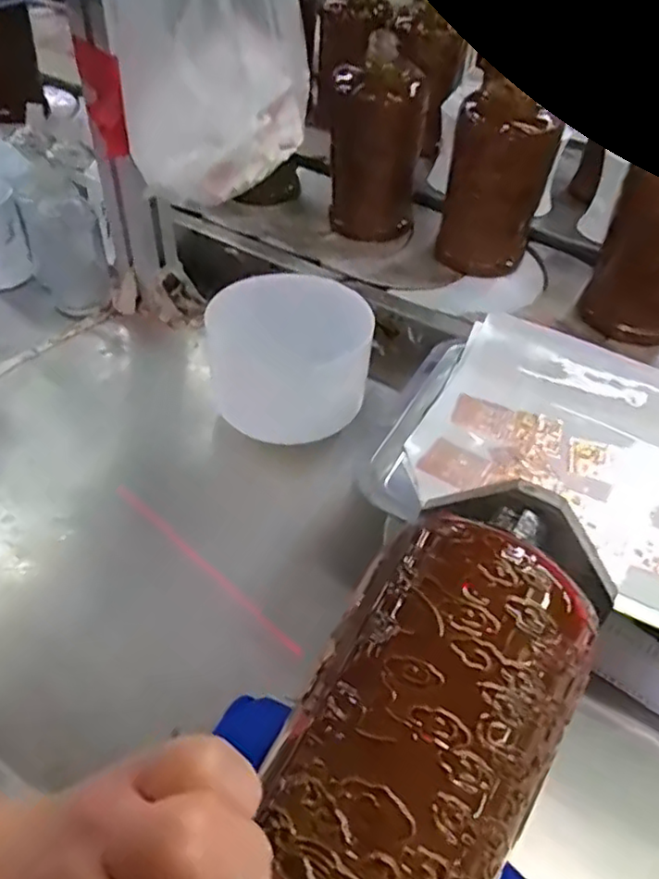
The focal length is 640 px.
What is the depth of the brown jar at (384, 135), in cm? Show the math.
Edge pixels: (381, 29), (376, 242)
Physical span: about 21.1 cm
Span in the image = sqrt((381 - 376)^2 + (242 - 29)^2) = 213 px
Distance = focal length * physical span / span in the image = 640 * 21.1 / 213 = 63.4 cm
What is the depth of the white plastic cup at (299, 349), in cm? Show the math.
Edge pixels: (289, 274), (289, 446)
Physical span: about 13.1 cm
Span in the image = 446 - 274 = 172 px
Distance = focal length * physical span / span in the image = 640 * 13.1 / 172 = 48.7 cm
